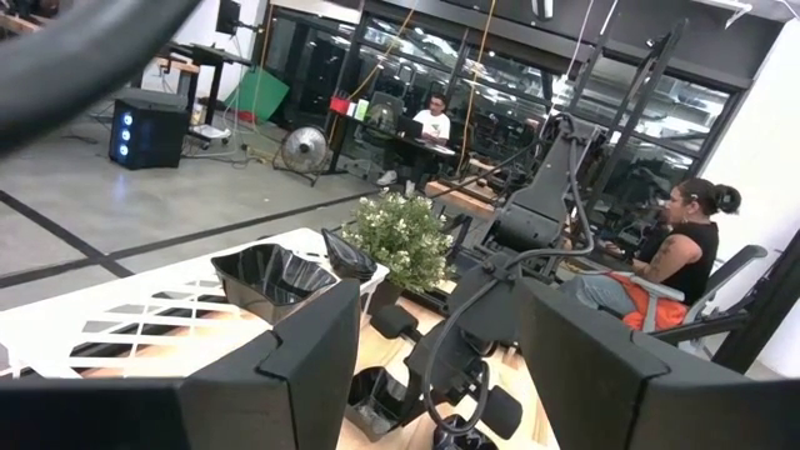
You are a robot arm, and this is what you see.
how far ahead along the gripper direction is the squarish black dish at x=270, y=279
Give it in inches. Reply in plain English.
Moving straight along its axis, the tool tip reaches the level of the squarish black dish at x=270, y=279 after 9.8 inches.
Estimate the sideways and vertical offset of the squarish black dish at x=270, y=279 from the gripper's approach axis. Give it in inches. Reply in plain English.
To line the gripper up with the squarish black dish at x=270, y=279 in its own frame, it should move 5.4 inches left and 4.8 inches down.
